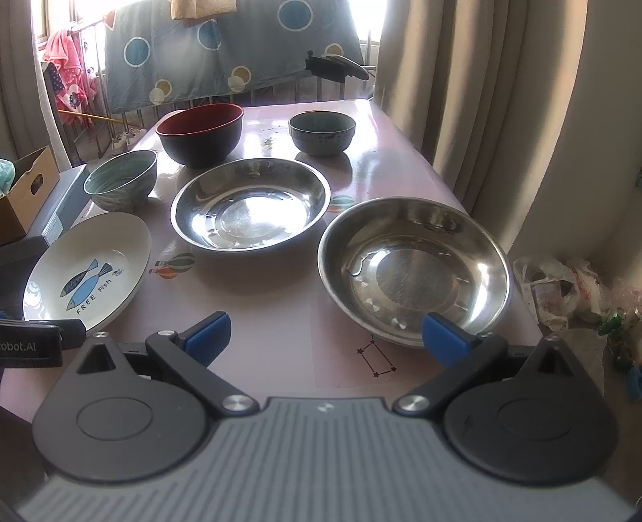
Relative to the camera, the red-lined dark bowl at 200,133 sits at a depth of 39.9 cm.
The camera sees the spot at 204,225 at a depth of 34.0 cm.
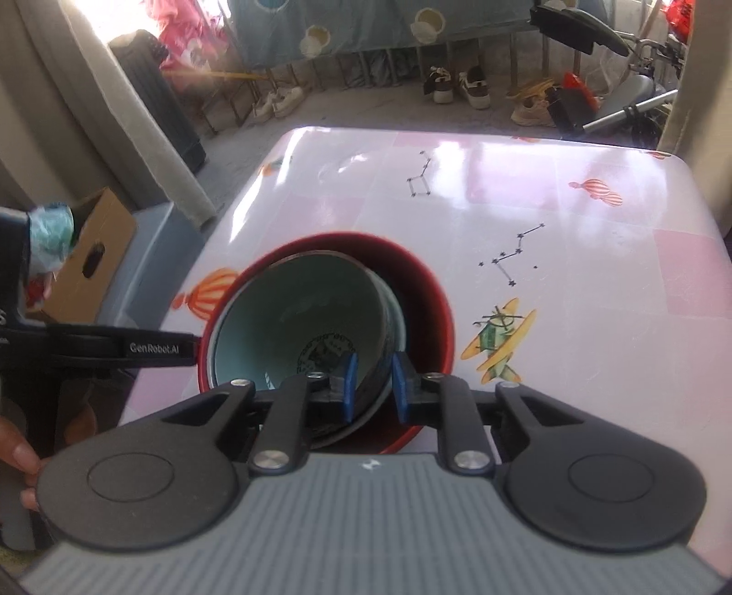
Relative to the camera, the pale green bowl at 293,315 sits at a depth of 20.2 cm.
The camera sees the spot at 423,196 at a depth of 32.3 cm.
